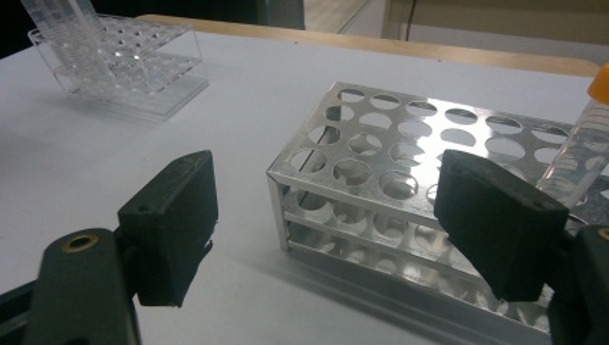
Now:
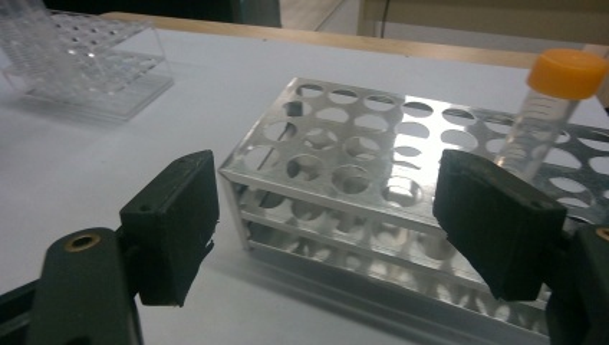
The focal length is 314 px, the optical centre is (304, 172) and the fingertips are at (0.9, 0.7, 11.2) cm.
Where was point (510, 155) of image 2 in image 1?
[562, 165]
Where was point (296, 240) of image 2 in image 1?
[331, 241]
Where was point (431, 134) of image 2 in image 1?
[477, 141]
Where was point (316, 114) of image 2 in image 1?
[359, 119]
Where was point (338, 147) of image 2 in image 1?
[383, 152]
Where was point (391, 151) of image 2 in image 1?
[436, 158]
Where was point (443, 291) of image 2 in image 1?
[480, 297]
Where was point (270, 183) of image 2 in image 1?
[309, 183]
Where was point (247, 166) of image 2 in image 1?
[294, 168]
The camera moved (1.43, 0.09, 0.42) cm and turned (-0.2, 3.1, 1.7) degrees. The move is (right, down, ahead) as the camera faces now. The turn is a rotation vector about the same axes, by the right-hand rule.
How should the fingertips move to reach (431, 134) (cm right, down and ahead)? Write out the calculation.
In image 1: (477, 141)
Lens distortion: small
Without the rotation = (477, 141) rotated by (0.2, -3.1, -1.7) degrees = (455, 136)
Shift in x = 455 - 431 = 24 px
Pixels from centre = 455 - 304 = 151 px
Depth = (focal length * move right - pixels from centre * move ahead) / shift = (314 * 1.43 - 151 * 0.42) / 24 = (449.02 - 63.42) / 24 = 385.6 / 24 = 16.1 cm
Right of the camera = (x - centre x) * depth / focal length = (431 - 304) * 16.1 / 314 = 6.5 cm
Down from the camera = (y - centre y) * depth / focal length = (134 - 172) * 16.1 / 314 = -1.9 cm
From the fingertips = (right, down, depth) - fingertips = (6.5, -1.9, 16.1) - (0.9, 0.7, 11.2) = (5.6, -2.6, 4.9) cm
Between the fingers? no
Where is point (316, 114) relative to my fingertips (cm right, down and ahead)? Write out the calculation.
In image 1: (359, 119)
Lens distortion: small
Without the rotation = (359, 119) rotated by (0.2, -3.1, -1.7) degrees = (340, 117)
Shift in x = 340 - 316 = 24 px
Pixels from centre = 340 - 304 = 36 px
Depth = (focal length * move right - pixels from centre * move ahead) / shift = (314 * 1.43 - 36 * 0.42) / 24 = (449.02 - 15.12) / 24 = 433.9 / 24 = 18.1 cm
Right of the camera = (x - centre x) * depth / focal length = (316 - 304) * 18.1 / 314 = 0.7 cm
Down from the camera = (y - centre y) * depth / focal length = (114 - 172) * 18.1 / 314 = -3.3 cm
From the fingertips = (right, down, depth) - fingertips = (0.7, -3.3, 18.1) - (0.9, 0.7, 11.2) = (-0.2, -4.0, 6.9) cm
Between the fingers? no
